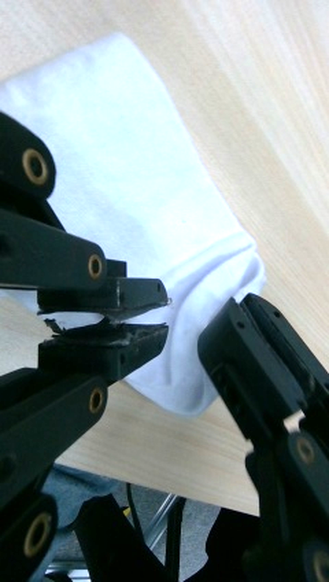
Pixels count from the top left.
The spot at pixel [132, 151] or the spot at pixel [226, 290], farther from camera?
spot at pixel [226, 290]
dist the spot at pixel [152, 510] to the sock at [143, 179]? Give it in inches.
53
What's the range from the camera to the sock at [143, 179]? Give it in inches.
5
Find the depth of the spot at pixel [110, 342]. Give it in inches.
3
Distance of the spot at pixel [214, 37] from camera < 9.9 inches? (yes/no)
Yes.
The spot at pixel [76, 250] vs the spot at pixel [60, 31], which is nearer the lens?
spot at pixel [76, 250]
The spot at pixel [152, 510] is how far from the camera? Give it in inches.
45
